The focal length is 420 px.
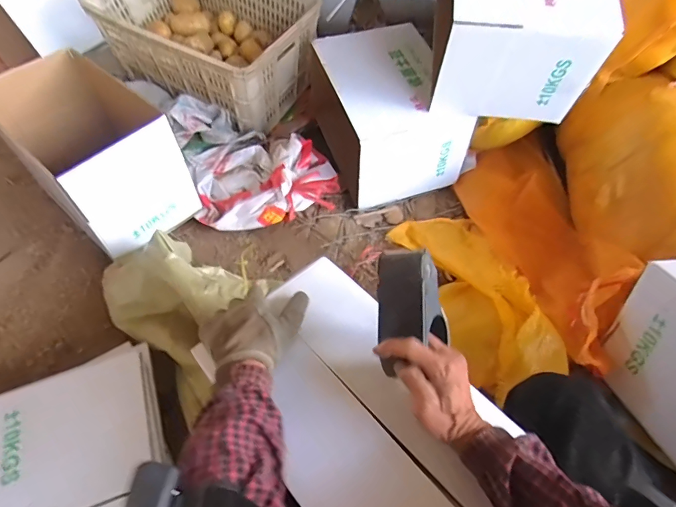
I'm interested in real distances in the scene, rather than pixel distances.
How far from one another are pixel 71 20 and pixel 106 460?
4.163 feet

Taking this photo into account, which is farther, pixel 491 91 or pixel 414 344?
pixel 491 91

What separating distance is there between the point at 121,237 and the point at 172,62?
505mm

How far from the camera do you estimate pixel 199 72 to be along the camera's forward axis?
3.623ft

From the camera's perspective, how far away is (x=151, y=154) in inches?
35.18

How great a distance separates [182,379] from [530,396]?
0.61m

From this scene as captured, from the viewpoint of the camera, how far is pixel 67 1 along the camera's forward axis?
1239 millimetres

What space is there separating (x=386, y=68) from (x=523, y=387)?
2.684 feet

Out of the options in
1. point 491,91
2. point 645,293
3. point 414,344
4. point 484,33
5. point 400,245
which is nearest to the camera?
point 414,344

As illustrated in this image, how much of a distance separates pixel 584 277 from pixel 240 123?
96.7 centimetres

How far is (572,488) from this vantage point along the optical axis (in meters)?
0.39

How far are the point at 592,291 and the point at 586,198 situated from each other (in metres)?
0.32

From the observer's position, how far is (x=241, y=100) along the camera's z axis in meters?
1.10

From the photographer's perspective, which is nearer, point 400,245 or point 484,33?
point 484,33

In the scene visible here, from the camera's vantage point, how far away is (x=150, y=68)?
122.7 cm

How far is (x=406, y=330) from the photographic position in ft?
1.56

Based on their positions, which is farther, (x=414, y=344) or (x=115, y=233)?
(x=115, y=233)

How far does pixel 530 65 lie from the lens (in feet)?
2.68

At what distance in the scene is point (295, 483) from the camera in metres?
0.47

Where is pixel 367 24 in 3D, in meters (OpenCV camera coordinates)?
(0.118, -0.928, 1.693)

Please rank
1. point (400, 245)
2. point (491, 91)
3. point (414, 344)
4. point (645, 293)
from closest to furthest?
point (414, 344)
point (645, 293)
point (491, 91)
point (400, 245)

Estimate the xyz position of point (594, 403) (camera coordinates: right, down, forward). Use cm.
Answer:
(36.0, 21.1, 58.7)

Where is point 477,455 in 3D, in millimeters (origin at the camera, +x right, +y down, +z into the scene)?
(142, 205, 425)
